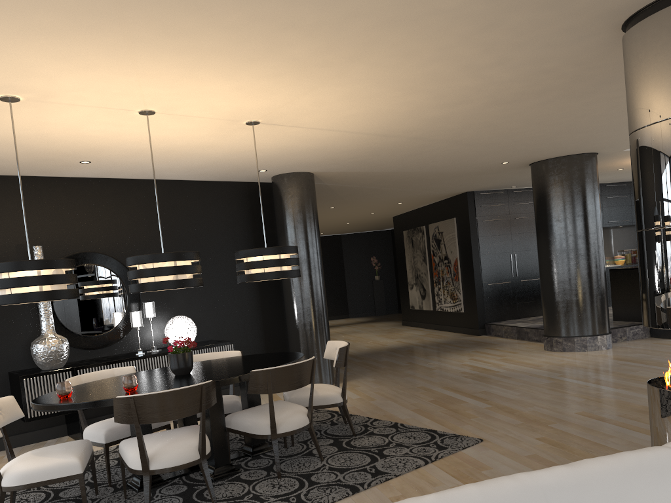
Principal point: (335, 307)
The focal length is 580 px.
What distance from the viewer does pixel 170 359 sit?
4.33 meters

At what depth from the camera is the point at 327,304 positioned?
18.7 meters

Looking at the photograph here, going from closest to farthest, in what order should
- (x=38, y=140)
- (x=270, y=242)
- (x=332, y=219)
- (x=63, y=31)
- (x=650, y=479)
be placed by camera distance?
(x=650, y=479) → (x=63, y=31) → (x=38, y=140) → (x=270, y=242) → (x=332, y=219)

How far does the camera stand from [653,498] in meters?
1.57

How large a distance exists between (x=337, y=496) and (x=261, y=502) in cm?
48

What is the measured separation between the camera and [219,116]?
180 inches

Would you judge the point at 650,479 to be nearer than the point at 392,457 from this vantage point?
Yes

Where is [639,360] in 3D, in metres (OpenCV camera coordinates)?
(3.72, 0.66, 7.09)

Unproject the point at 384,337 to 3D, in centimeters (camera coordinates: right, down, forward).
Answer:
(105, 65, 1228)

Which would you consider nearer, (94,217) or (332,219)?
(94,217)

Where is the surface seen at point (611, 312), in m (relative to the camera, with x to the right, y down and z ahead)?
(5.11, 0.11, 10.70)

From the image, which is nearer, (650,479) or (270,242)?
(650,479)

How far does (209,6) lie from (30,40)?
3.17 ft

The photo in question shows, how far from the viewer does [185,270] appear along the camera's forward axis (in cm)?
415

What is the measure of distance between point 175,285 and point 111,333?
8.86 feet

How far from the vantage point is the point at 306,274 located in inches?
286

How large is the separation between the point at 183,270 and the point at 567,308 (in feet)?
19.5

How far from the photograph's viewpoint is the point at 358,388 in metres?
7.12

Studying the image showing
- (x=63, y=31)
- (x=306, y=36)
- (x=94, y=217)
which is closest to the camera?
(x=63, y=31)

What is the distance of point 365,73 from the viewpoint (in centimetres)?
390

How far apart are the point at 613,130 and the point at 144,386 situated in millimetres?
5780

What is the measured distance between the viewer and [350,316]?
18.9m

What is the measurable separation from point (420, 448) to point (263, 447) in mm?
1278
